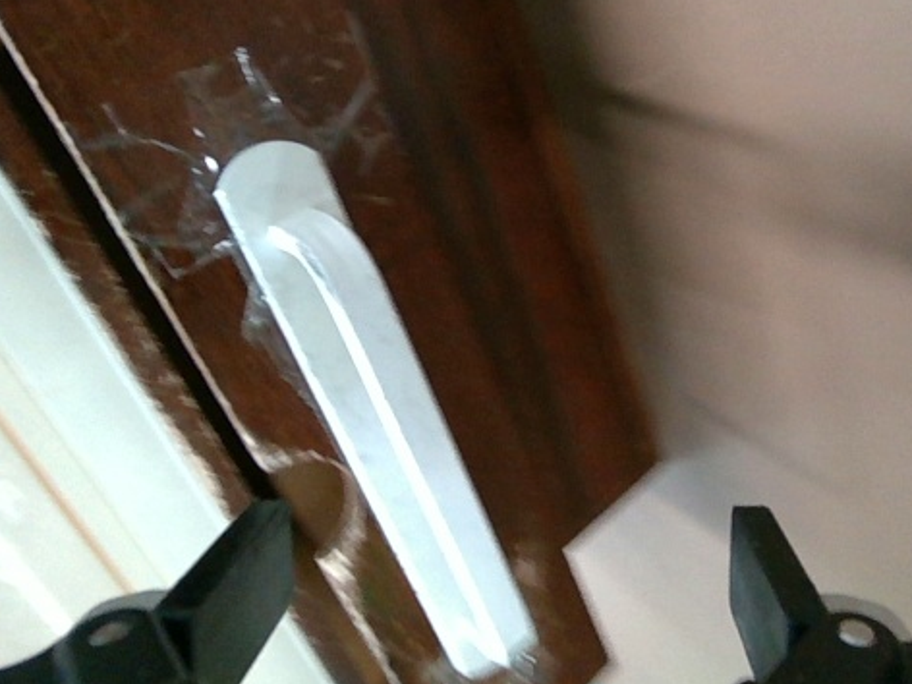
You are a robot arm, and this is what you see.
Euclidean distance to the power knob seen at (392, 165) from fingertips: power knob not found
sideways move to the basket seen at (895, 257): basket not visible
